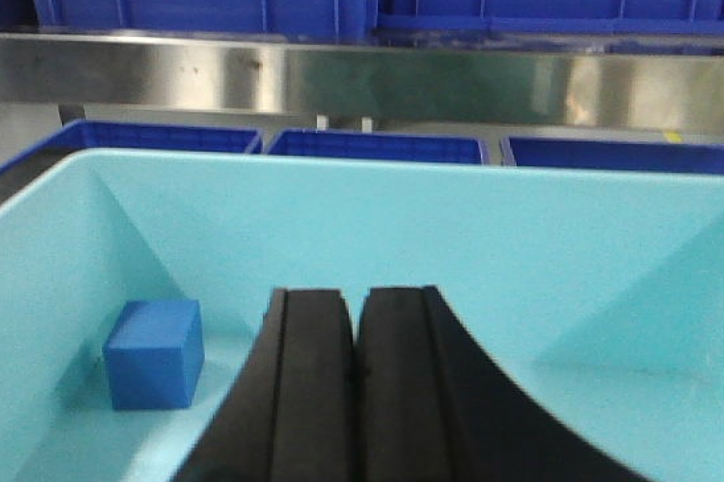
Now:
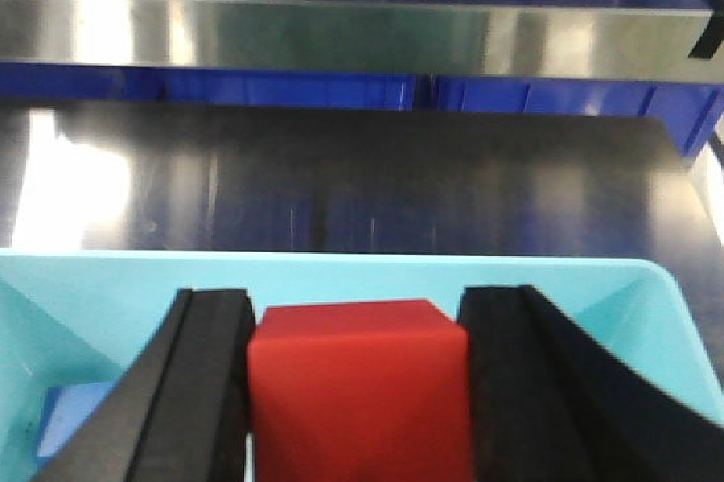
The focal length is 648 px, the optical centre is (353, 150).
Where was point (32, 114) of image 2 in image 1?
hidden
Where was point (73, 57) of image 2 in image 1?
[185, 104]
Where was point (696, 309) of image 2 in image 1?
out of view
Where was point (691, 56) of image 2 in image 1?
out of view
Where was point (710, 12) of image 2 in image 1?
out of view
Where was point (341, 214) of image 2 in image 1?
hidden
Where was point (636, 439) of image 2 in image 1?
on the gripper
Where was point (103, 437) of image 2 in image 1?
on the gripper
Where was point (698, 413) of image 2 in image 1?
on the gripper
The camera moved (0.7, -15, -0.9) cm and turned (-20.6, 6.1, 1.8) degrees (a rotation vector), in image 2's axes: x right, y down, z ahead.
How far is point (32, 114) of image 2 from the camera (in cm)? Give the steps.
Same point in image 1: hidden, so can't triangulate
Depth ~ 51.8 cm
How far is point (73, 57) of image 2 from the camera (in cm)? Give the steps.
Same point in image 1: (185, 104)
Lens distortion: small
With the camera's turn undone = (185, 104) rotated by (20.6, -6.1, -1.8) degrees = (82, -147)
Disparity in y = -147 - 57 = -204 px
Pixels from centre = -147 - 150 = -297 px
Depth = (focal length * move down - pixels from centre * move ahead) / disparity = (648 * (-15) - (-297) * (-0.9)) / (-204) = (-9720 - 267.3) / (-204) = -9987.3 / (-204) = 49.0 cm
